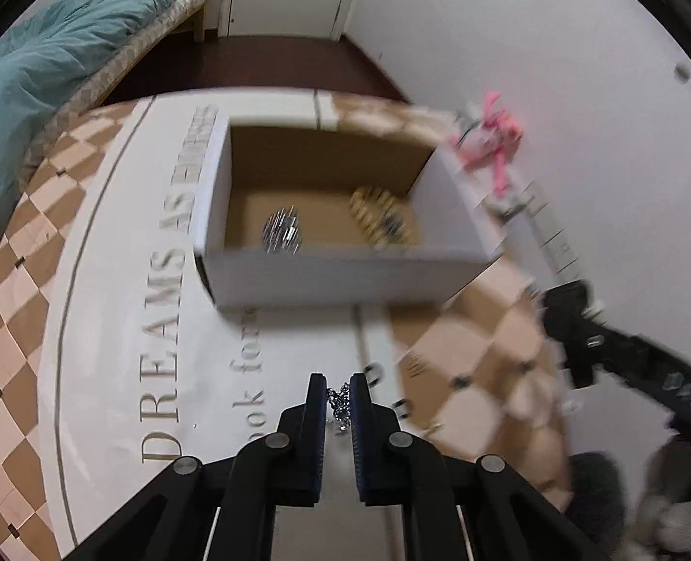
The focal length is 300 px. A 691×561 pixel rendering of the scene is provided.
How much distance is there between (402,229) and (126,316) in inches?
9.14

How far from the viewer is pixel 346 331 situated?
0.20 metres

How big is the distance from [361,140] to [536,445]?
29.9 centimetres

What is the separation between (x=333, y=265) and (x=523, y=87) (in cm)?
93.4

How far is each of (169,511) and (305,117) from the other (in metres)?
0.37

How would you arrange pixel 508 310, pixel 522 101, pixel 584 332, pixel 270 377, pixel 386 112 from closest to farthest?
pixel 584 332, pixel 270 377, pixel 508 310, pixel 386 112, pixel 522 101

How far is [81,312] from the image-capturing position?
0.505 feet

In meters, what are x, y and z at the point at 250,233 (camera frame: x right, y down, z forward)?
(-0.072, -0.036, 0.220)

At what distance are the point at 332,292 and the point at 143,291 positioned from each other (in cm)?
13.5

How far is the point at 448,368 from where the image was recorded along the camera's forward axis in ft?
0.69

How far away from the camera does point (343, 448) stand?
0.16 metres

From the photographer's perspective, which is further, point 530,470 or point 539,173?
point 539,173

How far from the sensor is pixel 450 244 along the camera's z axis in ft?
0.74

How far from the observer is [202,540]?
0.141 feet

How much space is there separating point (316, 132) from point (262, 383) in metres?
0.18

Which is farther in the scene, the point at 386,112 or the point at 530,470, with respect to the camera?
the point at 386,112

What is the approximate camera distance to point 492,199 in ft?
2.55

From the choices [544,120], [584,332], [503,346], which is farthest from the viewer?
[544,120]

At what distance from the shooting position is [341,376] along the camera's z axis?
187 millimetres

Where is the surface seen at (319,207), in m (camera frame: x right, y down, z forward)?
(-0.021, -0.063, 0.250)

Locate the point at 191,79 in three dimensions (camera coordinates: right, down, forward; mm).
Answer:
(-752, -1035, 1108)

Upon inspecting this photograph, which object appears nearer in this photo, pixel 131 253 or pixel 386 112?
pixel 131 253

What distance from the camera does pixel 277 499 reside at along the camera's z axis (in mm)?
58
